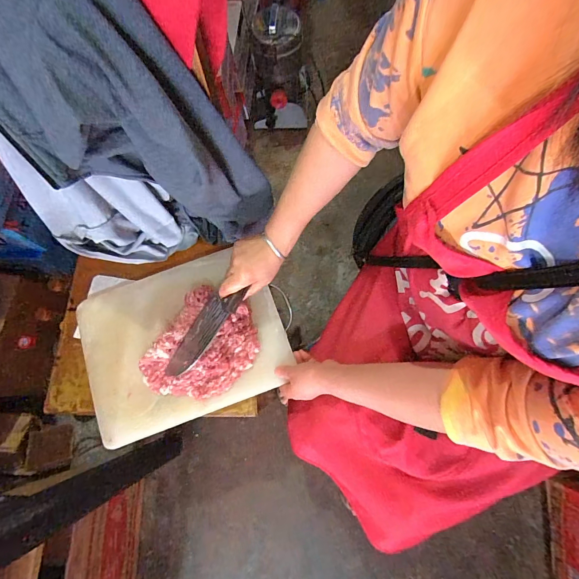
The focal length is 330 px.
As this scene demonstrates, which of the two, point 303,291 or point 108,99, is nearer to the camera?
point 108,99

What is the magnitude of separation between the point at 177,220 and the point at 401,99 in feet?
1.43

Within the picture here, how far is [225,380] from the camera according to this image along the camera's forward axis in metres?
0.56

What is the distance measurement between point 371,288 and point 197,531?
81.7 centimetres

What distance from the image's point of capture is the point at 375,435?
0.47 m

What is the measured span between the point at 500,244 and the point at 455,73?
12.1 centimetres

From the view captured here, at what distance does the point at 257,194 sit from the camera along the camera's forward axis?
556 mm

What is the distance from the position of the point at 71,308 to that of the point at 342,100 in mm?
603

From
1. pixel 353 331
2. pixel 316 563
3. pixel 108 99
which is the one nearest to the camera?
pixel 108 99

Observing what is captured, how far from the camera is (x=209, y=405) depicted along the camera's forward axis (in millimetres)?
570

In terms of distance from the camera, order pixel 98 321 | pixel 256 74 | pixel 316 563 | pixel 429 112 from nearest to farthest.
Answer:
pixel 429 112
pixel 98 321
pixel 316 563
pixel 256 74

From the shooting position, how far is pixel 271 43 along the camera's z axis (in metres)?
0.87

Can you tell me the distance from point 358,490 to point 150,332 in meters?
0.44

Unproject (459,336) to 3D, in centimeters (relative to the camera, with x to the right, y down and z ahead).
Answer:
(19.4, 5.3, 37.9)

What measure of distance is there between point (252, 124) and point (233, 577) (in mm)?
1330

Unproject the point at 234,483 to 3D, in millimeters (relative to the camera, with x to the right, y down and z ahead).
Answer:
(-151, 535, 919)

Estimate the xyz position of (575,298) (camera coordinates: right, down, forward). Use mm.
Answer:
(185, 6, 216)

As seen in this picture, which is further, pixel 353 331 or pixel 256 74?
pixel 256 74

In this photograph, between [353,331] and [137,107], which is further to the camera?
[353,331]

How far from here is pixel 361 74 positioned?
13.47 inches

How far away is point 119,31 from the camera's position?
11.98 inches

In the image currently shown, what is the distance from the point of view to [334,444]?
0.54 m

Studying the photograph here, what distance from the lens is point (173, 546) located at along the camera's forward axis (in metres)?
0.86
